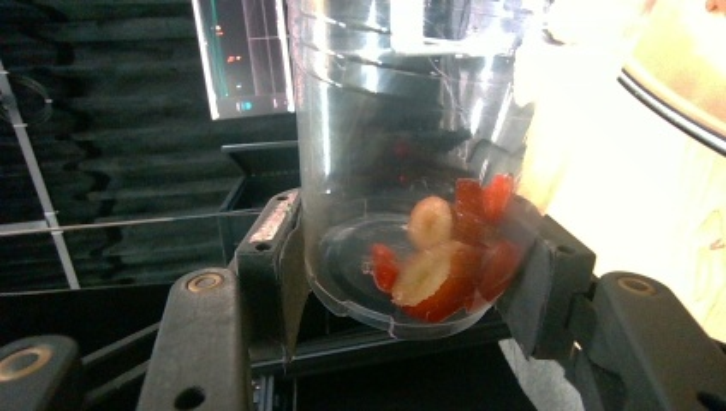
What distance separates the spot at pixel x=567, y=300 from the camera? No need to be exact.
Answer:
Roughly 0.07 m.
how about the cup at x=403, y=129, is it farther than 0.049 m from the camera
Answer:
Yes.
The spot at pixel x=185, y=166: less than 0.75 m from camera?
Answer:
No.
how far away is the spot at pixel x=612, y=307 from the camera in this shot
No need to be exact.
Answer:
Roughly 0.06 m.
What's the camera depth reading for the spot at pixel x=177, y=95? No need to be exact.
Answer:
Roughly 1.74 m.
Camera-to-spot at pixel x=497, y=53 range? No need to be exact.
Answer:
Roughly 0.06 m.
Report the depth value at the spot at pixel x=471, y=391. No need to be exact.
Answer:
Roughly 1.25 m.
